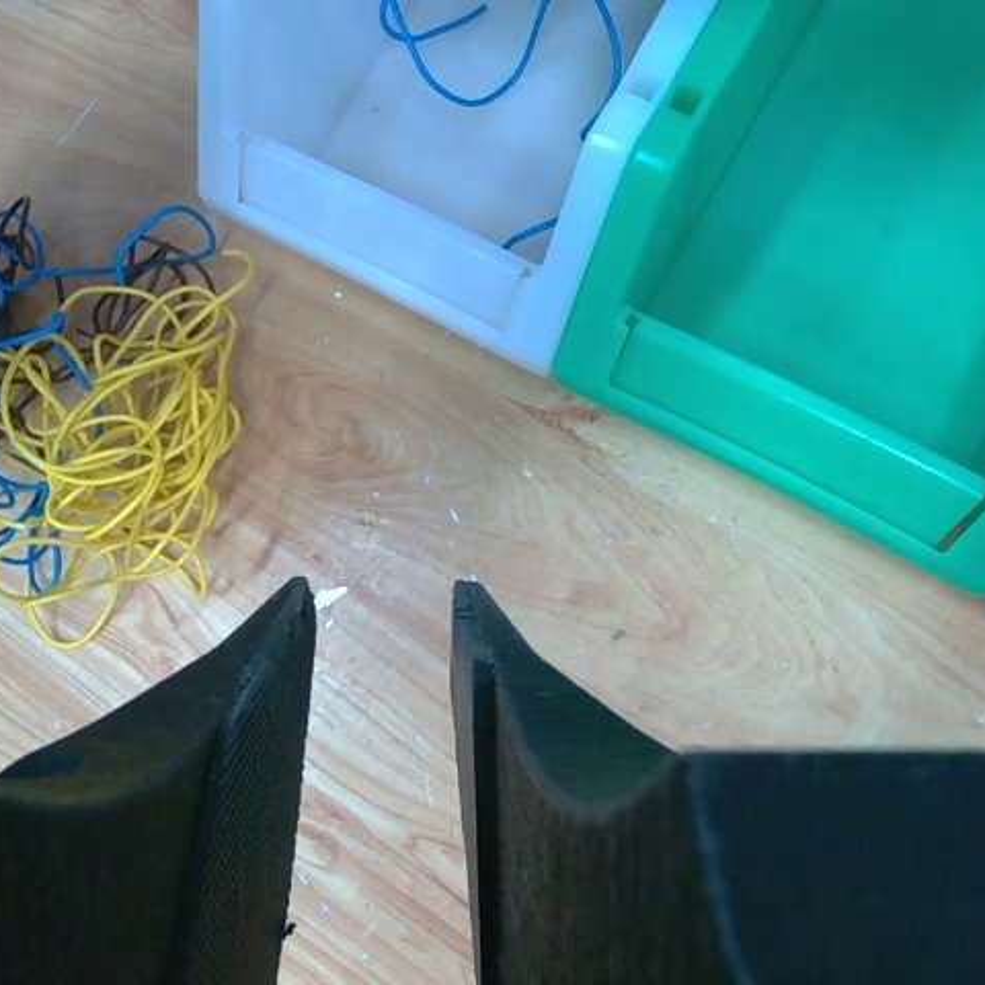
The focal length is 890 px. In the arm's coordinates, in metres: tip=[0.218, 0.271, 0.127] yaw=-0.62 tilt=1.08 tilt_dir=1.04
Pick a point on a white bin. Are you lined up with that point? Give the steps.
White bin: at (380, 195)
Going straight down, the gripper lands at: (469, 633)
Offset right in the image ≈ -0.017 m
Offset up in the image ≈ 0.115 m
Image right, in the arm's axes = (cos(yaw), sin(yaw)) = (cos(-0.62), sin(-0.62)) = (0.814, -0.581)
Image up, in the arm's axes = (-sin(yaw), cos(yaw)) = (0.581, 0.814)
Move = offset right × image right + offset up × image up = -0.017 × (0.814, -0.581) + 0.115 × (0.581, 0.814) = (0.053, 0.103) m
Target = tip + move = (0.218, 0.271) + (0.053, 0.103) = (0.271, 0.374) m
Distance to move = √(0.053² + 0.103²) = 0.116 m
Lined up (within 0.02 m)? 0.116 ≥ 0.02, so no
